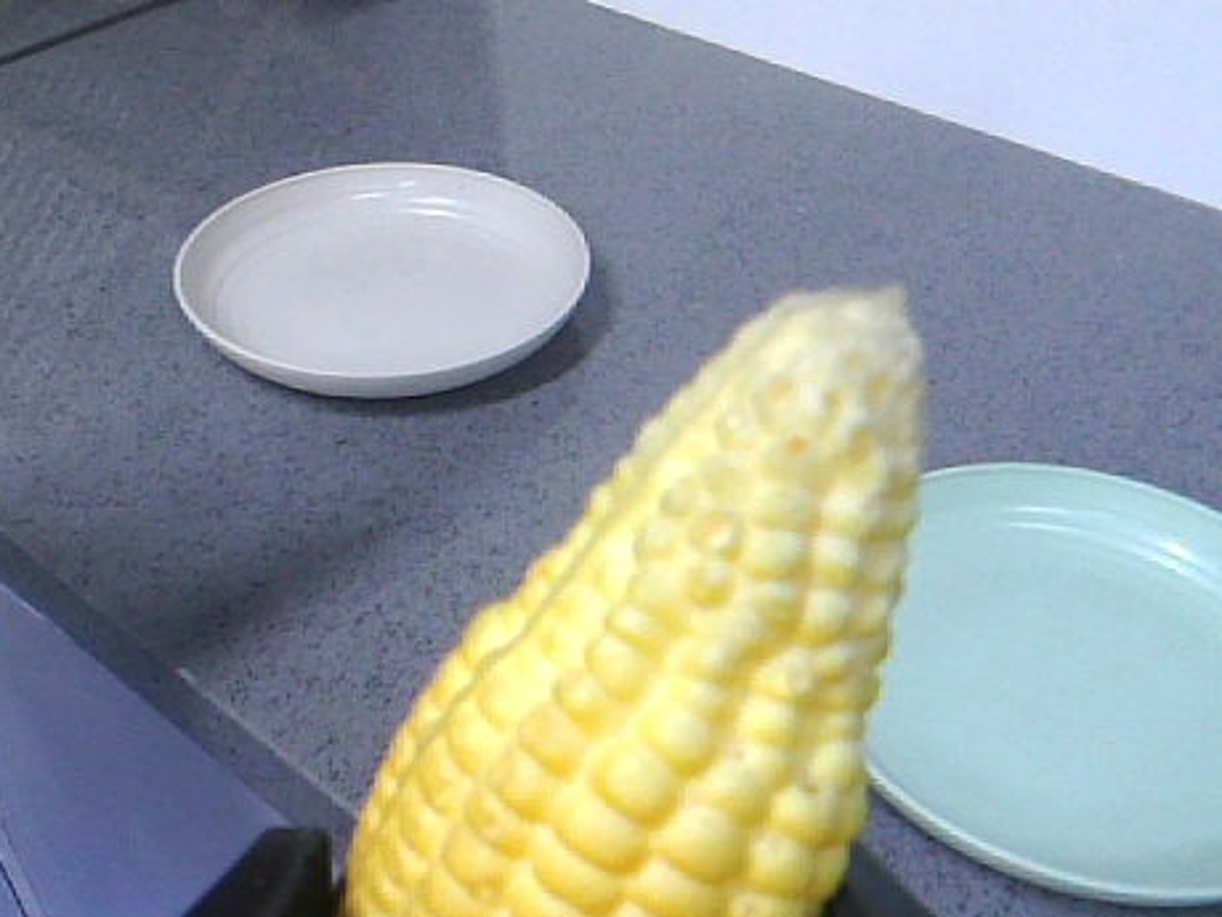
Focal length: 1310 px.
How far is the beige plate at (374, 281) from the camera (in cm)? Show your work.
Actual size ≈ 20.7 cm
Endpoints: (171, 281), (588, 281)
Apparent size = 588 − 171 = 417 px
Distance from the camera = focal length × actual size ÷ apparent size = 1310 × 20.7 ÷ 417 = 65.0 cm
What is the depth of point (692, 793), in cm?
9.4
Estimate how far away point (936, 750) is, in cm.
45.9
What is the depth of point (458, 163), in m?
0.797
